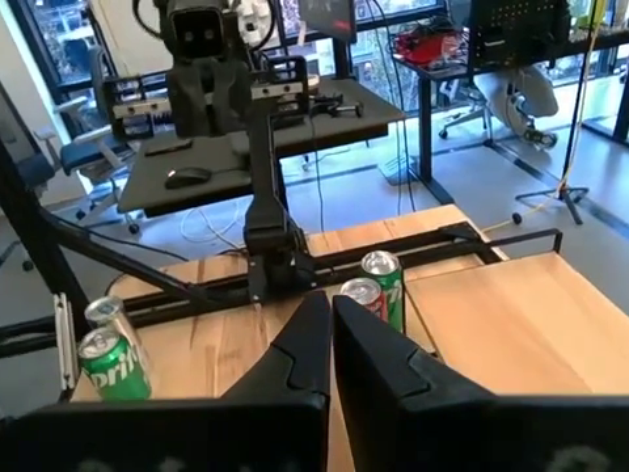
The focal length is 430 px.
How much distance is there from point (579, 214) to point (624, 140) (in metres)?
1.019

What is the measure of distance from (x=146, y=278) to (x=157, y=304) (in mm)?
100

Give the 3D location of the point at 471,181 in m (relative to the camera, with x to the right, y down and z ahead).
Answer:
(1.000, -0.348, 2.754)

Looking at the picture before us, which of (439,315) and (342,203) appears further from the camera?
(342,203)

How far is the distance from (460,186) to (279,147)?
1944 millimetres

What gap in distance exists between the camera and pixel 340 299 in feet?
0.324

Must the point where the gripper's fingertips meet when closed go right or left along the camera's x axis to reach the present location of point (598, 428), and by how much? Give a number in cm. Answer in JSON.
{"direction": "right", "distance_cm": 1.7}

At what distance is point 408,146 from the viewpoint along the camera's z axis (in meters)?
3.157

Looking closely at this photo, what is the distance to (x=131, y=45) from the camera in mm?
2858

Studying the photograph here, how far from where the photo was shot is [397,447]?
0.195 feet

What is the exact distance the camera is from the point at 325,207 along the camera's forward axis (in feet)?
9.001

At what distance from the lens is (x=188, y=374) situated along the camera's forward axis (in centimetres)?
65.4

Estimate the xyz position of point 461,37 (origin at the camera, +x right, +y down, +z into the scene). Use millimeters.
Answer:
(800, -1080, 2327)

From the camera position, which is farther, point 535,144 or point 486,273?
point 535,144

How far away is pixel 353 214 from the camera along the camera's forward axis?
261.6 cm

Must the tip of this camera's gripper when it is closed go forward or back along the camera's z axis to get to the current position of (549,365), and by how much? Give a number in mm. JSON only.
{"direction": "forward", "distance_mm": 298}

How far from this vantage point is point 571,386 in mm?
386

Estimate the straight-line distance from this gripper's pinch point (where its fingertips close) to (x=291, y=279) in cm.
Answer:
66.0

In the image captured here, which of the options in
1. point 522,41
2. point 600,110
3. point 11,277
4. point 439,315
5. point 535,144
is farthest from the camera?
point 600,110

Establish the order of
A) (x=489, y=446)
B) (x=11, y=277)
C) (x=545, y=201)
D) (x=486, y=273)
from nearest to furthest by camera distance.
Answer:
(x=489, y=446) → (x=486, y=273) → (x=545, y=201) → (x=11, y=277)

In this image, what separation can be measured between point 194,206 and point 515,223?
1.836 m

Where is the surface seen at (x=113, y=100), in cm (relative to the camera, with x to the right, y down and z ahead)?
(-18.1, -12.2, 37.2)

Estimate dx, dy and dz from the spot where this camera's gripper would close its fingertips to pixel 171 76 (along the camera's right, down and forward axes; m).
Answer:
(-0.127, -0.152, 0.241)

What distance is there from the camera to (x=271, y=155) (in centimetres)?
73.2

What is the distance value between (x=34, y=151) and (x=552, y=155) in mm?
3489

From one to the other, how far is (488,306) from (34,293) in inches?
107.01

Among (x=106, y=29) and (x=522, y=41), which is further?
(x=106, y=29)
